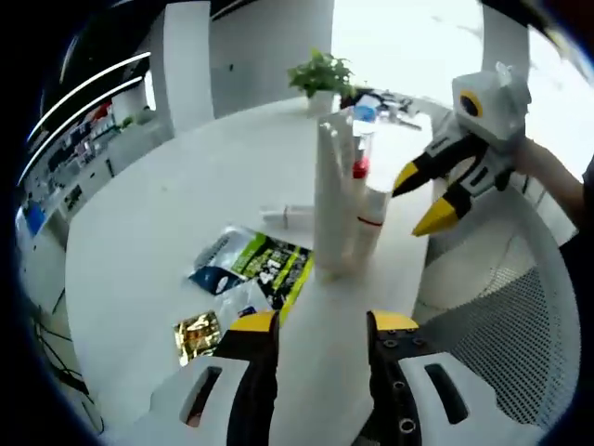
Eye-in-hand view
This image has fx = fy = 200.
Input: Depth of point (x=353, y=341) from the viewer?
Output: Approx. 18.2 centimeters.
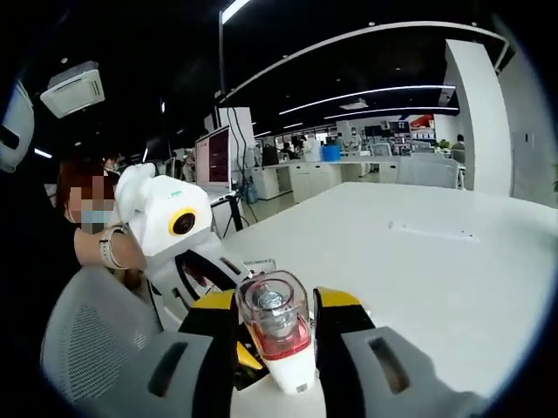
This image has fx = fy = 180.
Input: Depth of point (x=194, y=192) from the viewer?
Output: Approx. 13.7 centimeters.
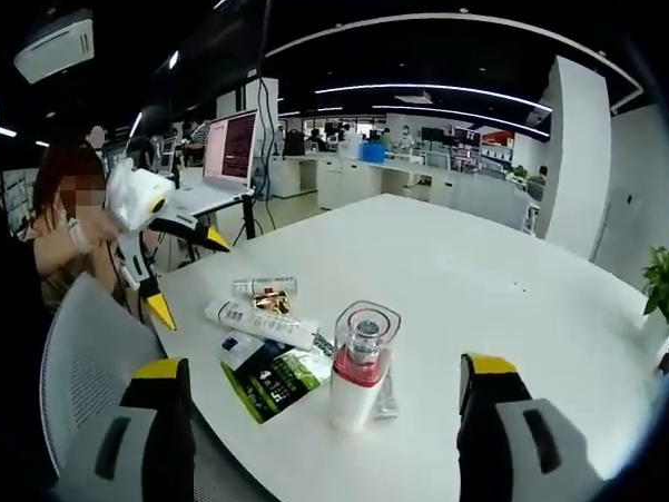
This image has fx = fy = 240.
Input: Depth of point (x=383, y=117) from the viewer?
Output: Approx. 473.8 centimeters.
